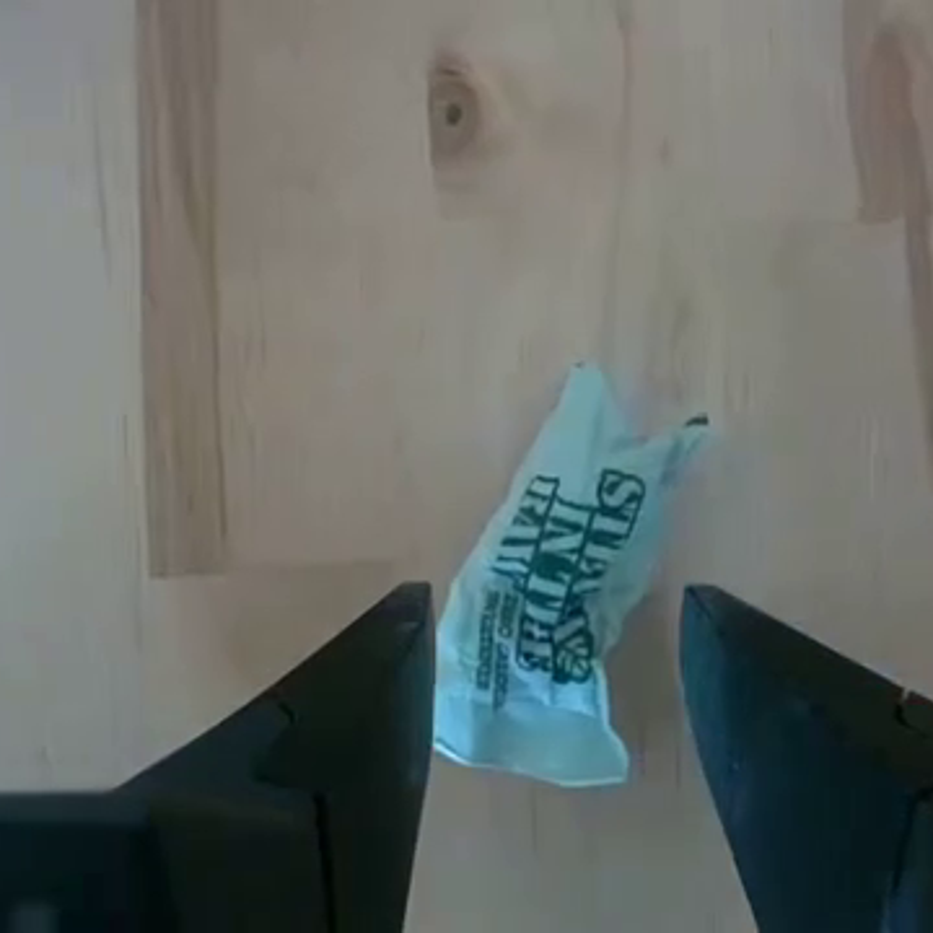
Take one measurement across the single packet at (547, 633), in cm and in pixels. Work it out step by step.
Actual size ≈ 5.5 cm
Edge pixels: (514, 772), (609, 385)
Size in pixels = √((609 − 514)² + (772 − 385)²) = 398 px
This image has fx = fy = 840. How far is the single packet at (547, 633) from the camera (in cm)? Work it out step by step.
Distance = focal length × actual size / size in pixels = 840 × 5.5 / 398 = 11.6 cm
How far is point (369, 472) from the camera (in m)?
0.121
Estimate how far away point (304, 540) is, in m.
0.120
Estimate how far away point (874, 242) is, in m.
0.126
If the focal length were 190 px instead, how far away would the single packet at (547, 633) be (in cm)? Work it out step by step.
Distance = focal length × actual size / size in pixels = 190 × 5.5 / 398 = 2.6 cm
